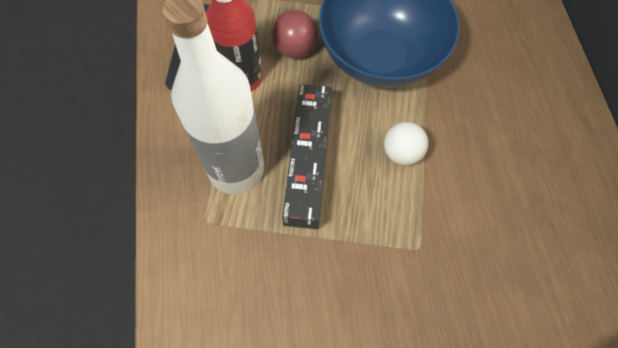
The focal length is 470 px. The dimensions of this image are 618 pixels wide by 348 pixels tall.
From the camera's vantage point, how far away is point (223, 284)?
1.860ft

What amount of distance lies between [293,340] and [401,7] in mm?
498

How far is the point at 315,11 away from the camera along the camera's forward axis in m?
0.729

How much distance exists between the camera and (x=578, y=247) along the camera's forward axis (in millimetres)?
591

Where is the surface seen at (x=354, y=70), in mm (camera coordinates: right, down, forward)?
(58, -133, 604)

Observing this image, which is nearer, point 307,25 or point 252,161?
point 252,161

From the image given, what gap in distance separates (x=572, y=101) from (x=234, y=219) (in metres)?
0.508

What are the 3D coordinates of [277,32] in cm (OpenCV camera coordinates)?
(-4.3, -19.6, 64.6)

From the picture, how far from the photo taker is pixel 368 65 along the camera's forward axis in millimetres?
687

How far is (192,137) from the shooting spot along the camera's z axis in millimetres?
477

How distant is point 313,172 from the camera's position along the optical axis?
581 mm

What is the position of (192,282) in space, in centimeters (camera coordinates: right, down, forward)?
(-14.2, 13.2, 56.7)

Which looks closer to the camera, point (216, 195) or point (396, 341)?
point (396, 341)

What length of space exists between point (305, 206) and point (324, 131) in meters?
0.104

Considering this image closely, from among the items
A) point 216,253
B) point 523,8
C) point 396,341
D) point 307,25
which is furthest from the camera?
point 523,8

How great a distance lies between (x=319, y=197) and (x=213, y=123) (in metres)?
0.183

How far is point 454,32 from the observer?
63.6cm

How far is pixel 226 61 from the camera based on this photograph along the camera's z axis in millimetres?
422

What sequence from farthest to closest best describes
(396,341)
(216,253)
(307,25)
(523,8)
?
(523,8) → (307,25) → (216,253) → (396,341)

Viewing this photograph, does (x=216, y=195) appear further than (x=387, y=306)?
Yes

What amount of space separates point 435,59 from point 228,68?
35.1cm

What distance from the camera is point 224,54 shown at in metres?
0.589

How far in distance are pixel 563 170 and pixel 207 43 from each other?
507 mm
